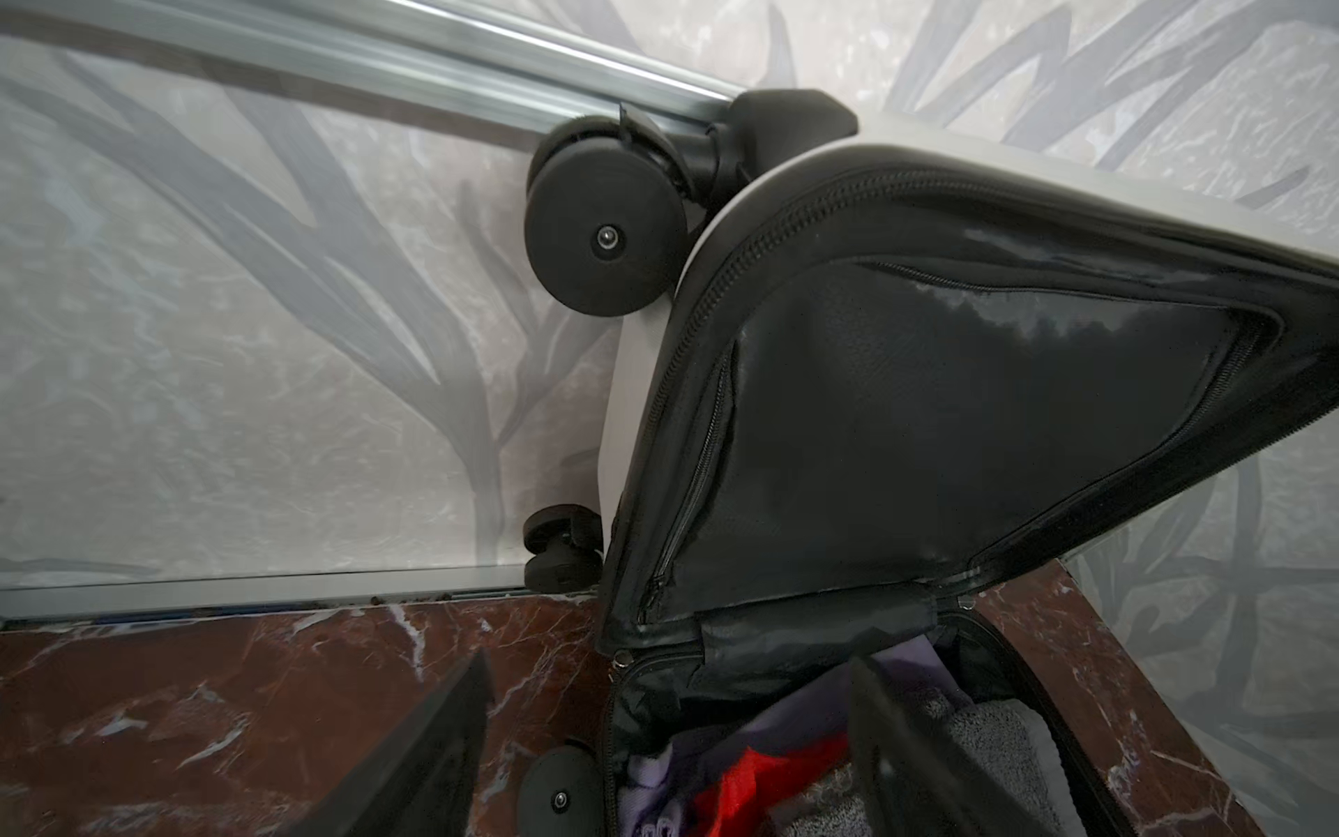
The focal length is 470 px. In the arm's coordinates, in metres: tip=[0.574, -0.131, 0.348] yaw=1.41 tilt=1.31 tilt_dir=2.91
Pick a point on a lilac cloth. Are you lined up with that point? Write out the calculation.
Lilac cloth: at (667, 777)
Going straight down, the gripper lands: below the image
Offset right in the image ≈ 0.072 m
Offset up in the image ≈ 0.045 m
Image right, in the arm's axes = (cos(yaw), sin(yaw)) = (cos(1.41), sin(1.41)) = (0.160, 0.987)
Image up, in the arm's axes = (-sin(yaw), cos(yaw)) = (-0.987, 0.160)
Move = offset right * image right + offset up * image up = 0.072 * (0.160, 0.987) + 0.045 * (-0.987, 0.160) = (-0.033, 0.078) m
Target = tip + move = (0.574, -0.131) + (-0.033, 0.078) = (0.541, -0.053) m
Length of the move = sqrt((-0.033)^2 + 0.078^2) = 0.085 m
Lined up (within 0.02 m)? 0.085 >= 0.02, so no
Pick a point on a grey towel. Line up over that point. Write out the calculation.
Grey towel: at (1001, 734)
Going straight down, the gripper lands: below the image
Offset right in the image ≈ 0.311 m
Offset up in the image ≈ 0.071 m
Image right, in the arm's axes = (cos(yaw), sin(yaw)) = (cos(1.41), sin(1.41)) = (0.160, 0.987)
Image up, in the arm's axes = (-sin(yaw), cos(yaw)) = (-0.987, 0.160)
Move = offset right * image right + offset up * image up = 0.311 * (0.160, 0.987) + 0.071 * (-0.987, 0.160) = (-0.020, 0.318) m
Target = tip + move = (0.574, -0.131) + (-0.020, 0.318) = (0.554, 0.187) m
Length of the move = sqrt((-0.020)^2 + 0.318^2) = 0.319 m
Lined up before moving (within 0.02 m)? 0.319 >= 0.02, so no
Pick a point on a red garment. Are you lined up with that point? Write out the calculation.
Red garment: at (760, 780)
Going straight down, the gripper lands: below the image
Offset right in the image ≈ 0.138 m
Offset up in the image ≈ 0.047 m
Image right, in the arm's axes = (cos(yaw), sin(yaw)) = (cos(1.41), sin(1.41)) = (0.160, 0.987)
Image up, in the arm's axes = (-sin(yaw), cos(yaw)) = (-0.987, 0.160)
Move = offset right * image right + offset up * image up = 0.138 * (0.160, 0.987) + 0.047 * (-0.987, 0.160) = (-0.024, 0.144) m
Target = tip + move = (0.574, -0.131) + (-0.024, 0.144) = (0.550, 0.013) m
Length of the move = sqrt((-0.024)^2 + 0.144^2) = 0.146 m
Lined up (within 0.02 m)? 0.146 >= 0.02, so no
